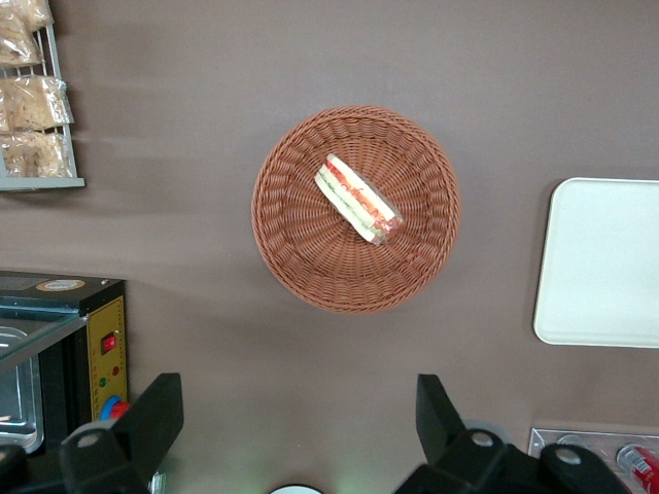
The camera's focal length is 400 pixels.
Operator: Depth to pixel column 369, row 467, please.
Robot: 70.1 cm
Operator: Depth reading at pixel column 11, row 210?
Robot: 63.0 cm
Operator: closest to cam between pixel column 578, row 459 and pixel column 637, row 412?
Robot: pixel column 578, row 459
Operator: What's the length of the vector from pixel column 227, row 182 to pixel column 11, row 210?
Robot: 34.9 cm
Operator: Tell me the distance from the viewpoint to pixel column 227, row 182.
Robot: 61.4 cm
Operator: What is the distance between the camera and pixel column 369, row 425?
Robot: 68.6 cm
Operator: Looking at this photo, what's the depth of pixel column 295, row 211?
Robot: 61.0 cm
